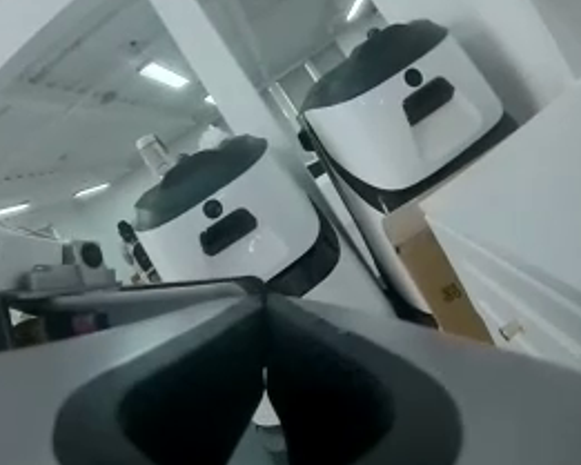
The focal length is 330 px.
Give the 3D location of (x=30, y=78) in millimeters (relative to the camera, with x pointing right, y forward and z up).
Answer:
(-2251, 2191, 1192)

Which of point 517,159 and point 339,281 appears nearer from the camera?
point 517,159

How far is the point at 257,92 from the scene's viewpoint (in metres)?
1.576

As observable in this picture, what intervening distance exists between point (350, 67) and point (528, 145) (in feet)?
1.901

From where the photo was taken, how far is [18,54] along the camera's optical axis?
1.547 meters

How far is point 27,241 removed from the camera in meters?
0.162

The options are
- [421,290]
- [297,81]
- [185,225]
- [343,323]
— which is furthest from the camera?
[297,81]

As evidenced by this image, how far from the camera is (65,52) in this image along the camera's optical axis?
215.8 cm

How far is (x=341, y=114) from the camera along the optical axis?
909 millimetres

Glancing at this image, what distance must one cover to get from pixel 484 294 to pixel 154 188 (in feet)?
2.797

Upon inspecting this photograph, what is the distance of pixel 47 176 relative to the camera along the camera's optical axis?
4406mm

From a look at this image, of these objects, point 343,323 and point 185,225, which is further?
point 185,225

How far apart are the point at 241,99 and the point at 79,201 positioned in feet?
18.785

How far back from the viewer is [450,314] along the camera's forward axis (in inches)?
28.16

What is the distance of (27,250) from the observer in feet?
0.533

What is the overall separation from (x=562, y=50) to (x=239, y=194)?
32.12 inches

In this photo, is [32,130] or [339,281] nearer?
[339,281]

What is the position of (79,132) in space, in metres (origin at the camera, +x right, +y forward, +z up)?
(-2.744, 3.730, 1.173)

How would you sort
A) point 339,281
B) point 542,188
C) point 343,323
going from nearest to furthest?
point 343,323 → point 542,188 → point 339,281

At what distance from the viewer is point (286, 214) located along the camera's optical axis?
0.982m

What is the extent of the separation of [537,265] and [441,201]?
0.809 feet

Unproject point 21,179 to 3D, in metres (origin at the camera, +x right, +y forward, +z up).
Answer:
(-3.762, 3.885, 0.543)

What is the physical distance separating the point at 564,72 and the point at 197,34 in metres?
1.610
